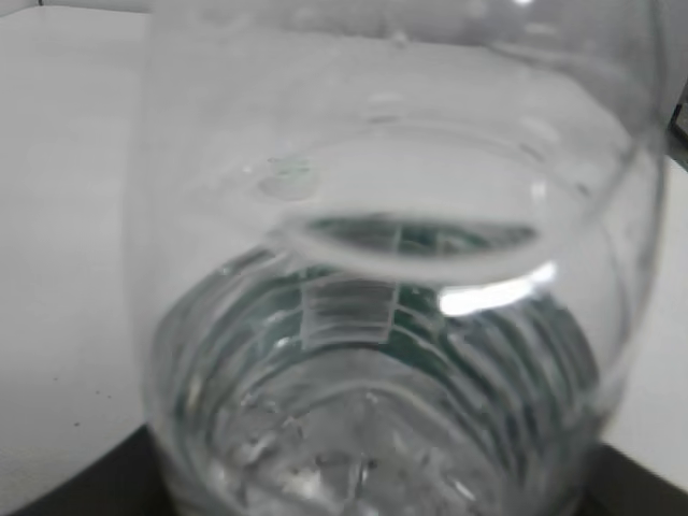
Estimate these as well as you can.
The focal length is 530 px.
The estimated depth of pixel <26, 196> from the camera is 266 mm.
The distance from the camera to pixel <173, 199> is 280 mm.
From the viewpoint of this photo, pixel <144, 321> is 203 mm away.
